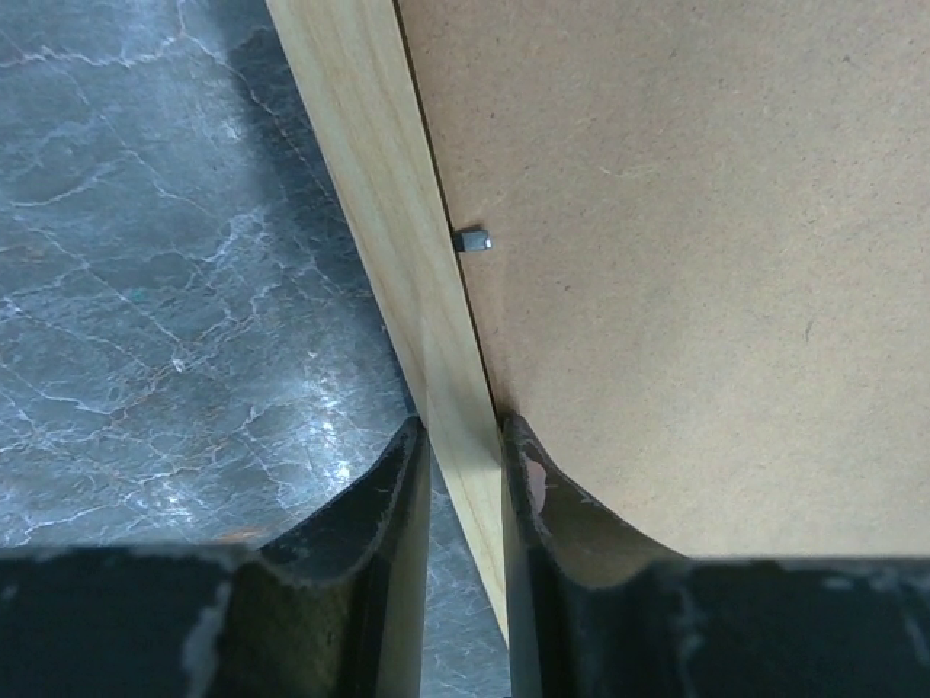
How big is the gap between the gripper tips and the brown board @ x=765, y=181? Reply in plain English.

Measured at the fingertips, my distance to the brown board @ x=765, y=181 is 8.3 centimetres.

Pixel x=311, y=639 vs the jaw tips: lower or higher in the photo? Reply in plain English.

Pixel x=311, y=639 is lower in the photo.

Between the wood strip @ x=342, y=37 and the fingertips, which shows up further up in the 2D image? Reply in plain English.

The wood strip @ x=342, y=37 is further up in the 2D image.

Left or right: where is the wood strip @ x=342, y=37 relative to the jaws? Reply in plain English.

Measured against the claw, the wood strip @ x=342, y=37 lies left.

